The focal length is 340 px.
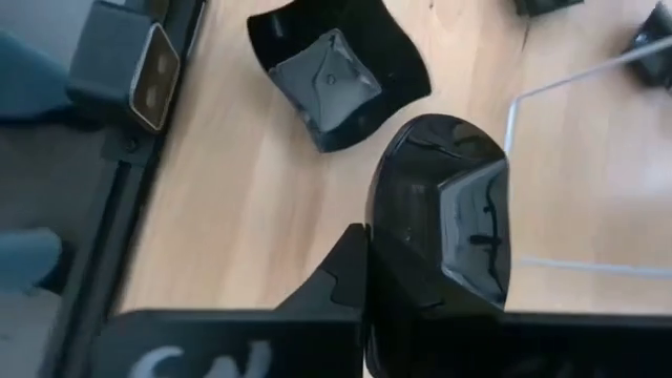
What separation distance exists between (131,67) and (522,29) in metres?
0.280

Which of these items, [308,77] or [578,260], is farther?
[578,260]

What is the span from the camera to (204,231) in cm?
19.4

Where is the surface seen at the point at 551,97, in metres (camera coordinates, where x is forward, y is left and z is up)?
(0.274, -0.175, 0.074)

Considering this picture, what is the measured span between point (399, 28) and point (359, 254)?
0.168 metres

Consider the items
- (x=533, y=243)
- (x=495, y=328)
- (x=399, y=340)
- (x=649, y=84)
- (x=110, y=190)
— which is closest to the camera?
(x=495, y=328)

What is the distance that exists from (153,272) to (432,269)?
167mm

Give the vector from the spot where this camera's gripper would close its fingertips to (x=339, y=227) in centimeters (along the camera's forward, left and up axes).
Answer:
(10.5, 0.8, -0.6)

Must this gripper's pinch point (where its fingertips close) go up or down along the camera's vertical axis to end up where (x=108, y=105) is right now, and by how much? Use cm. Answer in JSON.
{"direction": "up", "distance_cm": 5.3}

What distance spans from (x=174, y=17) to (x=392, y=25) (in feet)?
0.414

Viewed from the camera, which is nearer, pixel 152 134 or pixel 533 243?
pixel 152 134

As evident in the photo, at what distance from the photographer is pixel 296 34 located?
0.203 m

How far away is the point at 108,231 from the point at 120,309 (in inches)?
1.65

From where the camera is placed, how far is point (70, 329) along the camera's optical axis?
0.168 meters

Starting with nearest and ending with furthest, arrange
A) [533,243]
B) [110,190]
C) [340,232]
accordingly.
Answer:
[110,190] → [340,232] → [533,243]

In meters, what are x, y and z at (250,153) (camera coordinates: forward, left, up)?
(0.205, 0.051, 0.021)

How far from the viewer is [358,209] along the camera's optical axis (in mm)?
219

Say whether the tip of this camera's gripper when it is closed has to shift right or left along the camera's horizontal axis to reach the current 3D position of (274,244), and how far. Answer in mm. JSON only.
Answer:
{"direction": "left", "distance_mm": 47}

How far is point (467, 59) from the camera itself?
0.255 metres

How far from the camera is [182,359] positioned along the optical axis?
0.035 m

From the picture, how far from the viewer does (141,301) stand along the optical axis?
7.16 inches

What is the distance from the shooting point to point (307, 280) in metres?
0.067

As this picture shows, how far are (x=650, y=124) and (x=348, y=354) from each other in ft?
1.300

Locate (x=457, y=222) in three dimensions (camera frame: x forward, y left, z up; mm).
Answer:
(116, -41, -11)

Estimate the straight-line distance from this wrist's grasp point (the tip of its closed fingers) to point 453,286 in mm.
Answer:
45

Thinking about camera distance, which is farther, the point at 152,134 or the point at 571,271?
the point at 571,271

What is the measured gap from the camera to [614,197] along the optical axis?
28.3cm
